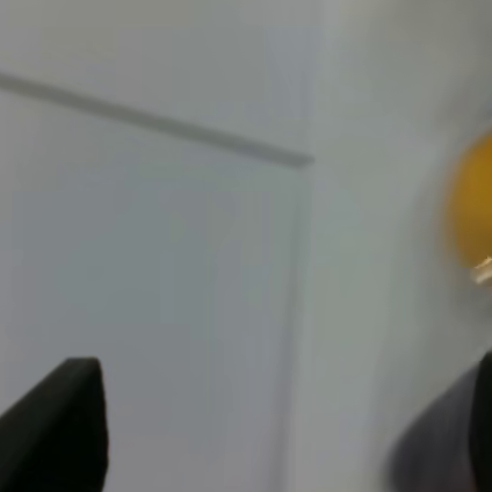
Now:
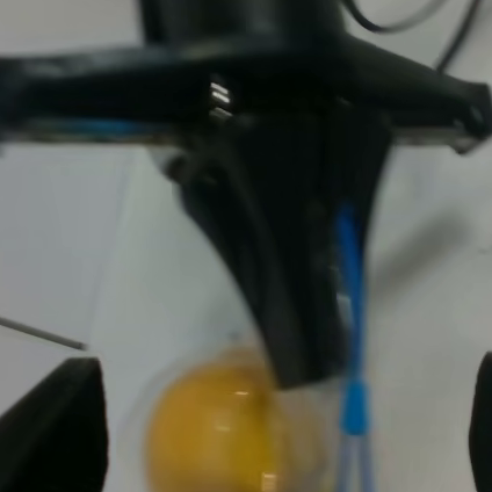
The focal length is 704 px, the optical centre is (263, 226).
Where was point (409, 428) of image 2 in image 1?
out of view
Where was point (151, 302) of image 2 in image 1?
[381, 101]
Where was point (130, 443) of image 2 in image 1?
[389, 229]
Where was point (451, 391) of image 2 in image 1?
out of view
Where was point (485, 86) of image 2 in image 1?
out of view
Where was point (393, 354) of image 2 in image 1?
out of view
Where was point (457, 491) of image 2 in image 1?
out of view
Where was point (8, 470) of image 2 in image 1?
on the gripper
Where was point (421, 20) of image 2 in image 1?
out of view
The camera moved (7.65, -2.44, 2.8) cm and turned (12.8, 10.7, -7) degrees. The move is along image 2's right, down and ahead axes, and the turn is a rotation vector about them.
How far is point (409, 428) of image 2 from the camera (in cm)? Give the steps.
Match in image 1: out of view, so can't triangulate
Estimated depth: about 29.8 cm
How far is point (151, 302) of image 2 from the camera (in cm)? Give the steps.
Match in image 1: (381, 101)
Lens distortion: small
With the camera's turn undone = (381, 101) rotated by (-12.8, -10.7, 7) degrees = (252, 267)
Shift in x = 252 - 151 = 101 px
Pixels from centre = 252 - 263 = -11 px
Depth = (focal length * move right - pixels from centre * move ahead) / shift = (704 * 7.65 - (-11) * 2.8) / 101 = (5385.6 - (-30.8)) / 101 = 5416.4 / 101 = 53.6 cm
